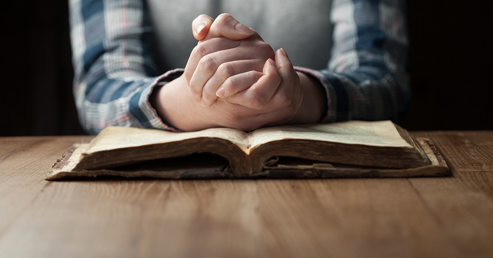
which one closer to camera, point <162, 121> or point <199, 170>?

Point <199, 170>

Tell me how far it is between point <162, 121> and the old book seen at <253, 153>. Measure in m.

Approx. 0.181 m

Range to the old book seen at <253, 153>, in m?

Approx. 0.533 m

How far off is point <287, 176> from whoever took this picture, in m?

Approx. 0.537 m

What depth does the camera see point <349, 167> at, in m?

Approx. 0.539 m

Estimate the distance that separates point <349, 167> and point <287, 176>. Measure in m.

Approx. 0.053 m

